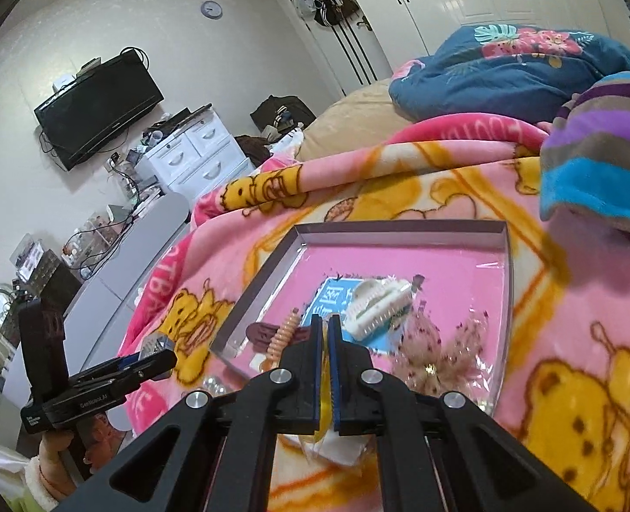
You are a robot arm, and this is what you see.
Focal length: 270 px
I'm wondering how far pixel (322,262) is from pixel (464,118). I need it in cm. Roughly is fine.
approximately 35 centimetres
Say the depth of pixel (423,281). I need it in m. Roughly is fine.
approximately 0.28 metres
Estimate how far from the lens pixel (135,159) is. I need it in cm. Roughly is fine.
approximately 123 centimetres
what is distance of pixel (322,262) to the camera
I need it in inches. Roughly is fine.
approximately 15 inches
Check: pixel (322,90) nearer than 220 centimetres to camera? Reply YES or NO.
NO
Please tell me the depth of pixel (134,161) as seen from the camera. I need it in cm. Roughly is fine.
approximately 124 centimetres
